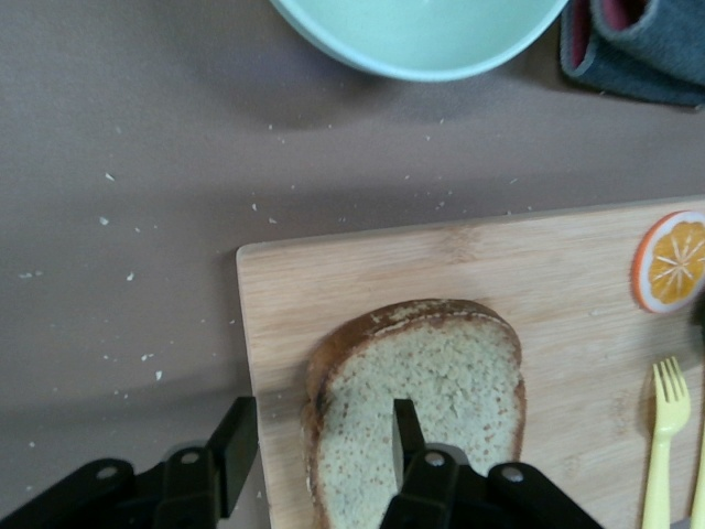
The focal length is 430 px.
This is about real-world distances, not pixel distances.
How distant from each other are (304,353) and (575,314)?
14.6cm

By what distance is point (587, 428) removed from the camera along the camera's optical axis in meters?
0.25

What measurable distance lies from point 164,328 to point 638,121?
257mm

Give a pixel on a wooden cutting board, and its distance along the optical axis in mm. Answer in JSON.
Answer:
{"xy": [573, 287], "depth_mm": 220}

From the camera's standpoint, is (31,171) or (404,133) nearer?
(31,171)

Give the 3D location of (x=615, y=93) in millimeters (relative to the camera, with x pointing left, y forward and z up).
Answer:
(-134, 217, 89)

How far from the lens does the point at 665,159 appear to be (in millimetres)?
237

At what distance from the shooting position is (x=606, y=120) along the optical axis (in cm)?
21.9

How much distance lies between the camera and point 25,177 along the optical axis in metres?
0.15

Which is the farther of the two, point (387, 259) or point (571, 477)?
point (571, 477)

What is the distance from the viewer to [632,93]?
0.21m

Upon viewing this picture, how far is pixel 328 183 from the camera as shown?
0.18 meters

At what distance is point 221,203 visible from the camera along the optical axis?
0.17 metres

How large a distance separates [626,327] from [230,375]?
8.48 inches

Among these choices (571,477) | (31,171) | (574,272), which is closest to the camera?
(31,171)

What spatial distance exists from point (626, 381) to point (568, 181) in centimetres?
12.7

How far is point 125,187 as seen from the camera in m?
0.16

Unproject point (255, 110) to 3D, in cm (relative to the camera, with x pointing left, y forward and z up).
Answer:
(4.0, 16.8, 6.1)
